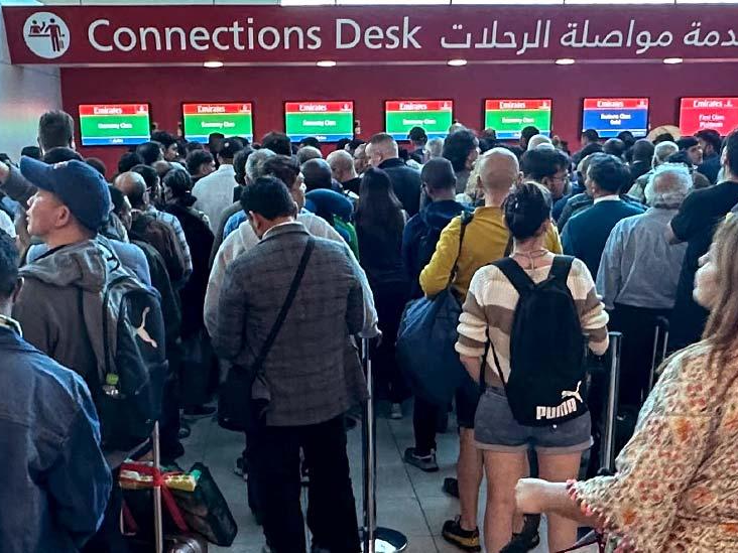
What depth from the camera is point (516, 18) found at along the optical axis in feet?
32.0

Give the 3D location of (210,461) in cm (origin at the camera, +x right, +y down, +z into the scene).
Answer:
(-94, 110, 466)

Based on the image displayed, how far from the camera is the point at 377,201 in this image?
466 cm

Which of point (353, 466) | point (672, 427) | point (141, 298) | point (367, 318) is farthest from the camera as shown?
point (353, 466)

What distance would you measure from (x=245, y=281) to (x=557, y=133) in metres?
10.5

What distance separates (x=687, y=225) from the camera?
352 centimetres

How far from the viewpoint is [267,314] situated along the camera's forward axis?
3022mm

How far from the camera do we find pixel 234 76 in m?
12.2

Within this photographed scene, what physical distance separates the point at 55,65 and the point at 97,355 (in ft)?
29.9

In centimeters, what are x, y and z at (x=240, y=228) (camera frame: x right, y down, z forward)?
(-61, -23, 376)

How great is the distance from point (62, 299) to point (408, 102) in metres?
10.4

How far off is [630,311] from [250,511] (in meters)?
2.24

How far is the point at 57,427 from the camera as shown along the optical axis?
1.90 m

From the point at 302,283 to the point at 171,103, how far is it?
32.5ft

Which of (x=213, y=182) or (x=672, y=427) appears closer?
(x=672, y=427)

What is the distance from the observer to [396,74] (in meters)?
12.3

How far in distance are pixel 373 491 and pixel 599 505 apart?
1.99m

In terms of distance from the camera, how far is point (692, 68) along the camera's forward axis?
41.2ft

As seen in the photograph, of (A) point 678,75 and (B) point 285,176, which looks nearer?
(B) point 285,176

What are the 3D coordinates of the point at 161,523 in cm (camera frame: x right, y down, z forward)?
(-71, 84, 270)

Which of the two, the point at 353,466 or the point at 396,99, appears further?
the point at 396,99

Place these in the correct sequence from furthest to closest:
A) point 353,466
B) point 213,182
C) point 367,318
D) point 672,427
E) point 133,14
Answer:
1. point 133,14
2. point 213,182
3. point 353,466
4. point 367,318
5. point 672,427

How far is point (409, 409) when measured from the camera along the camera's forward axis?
546cm
